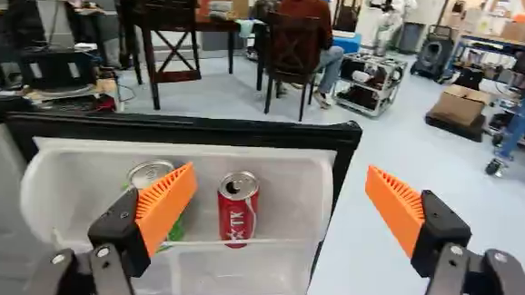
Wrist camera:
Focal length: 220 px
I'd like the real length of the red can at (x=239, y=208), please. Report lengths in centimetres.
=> Probably 9 centimetres.
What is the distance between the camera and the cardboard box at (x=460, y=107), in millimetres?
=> Maybe 2239 millimetres.
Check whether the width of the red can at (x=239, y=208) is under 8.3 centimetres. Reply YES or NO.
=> YES
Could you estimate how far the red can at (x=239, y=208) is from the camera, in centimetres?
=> Around 28 centimetres.
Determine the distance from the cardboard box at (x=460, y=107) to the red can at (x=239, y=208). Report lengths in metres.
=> It's about 2.74 metres.
